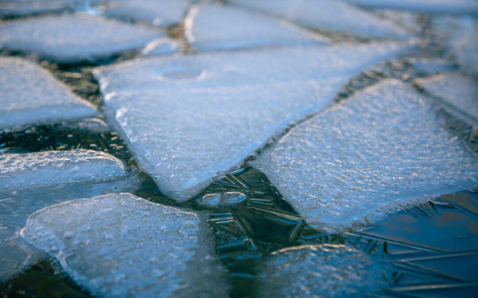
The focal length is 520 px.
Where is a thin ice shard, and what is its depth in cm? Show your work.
Pixel: (221, 105)
Opposite edges: (123, 134), (405, 48)
Apparent span = √((405 - 123)² + (134 - 48)²) = 295 px
Physical span ≈ 38.0 cm
Depth = focal length × physical span / apparent span = 520 × 38.0 / 295 = 67.0 cm
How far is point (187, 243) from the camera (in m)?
0.488
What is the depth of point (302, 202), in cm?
53.0
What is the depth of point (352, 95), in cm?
70.5
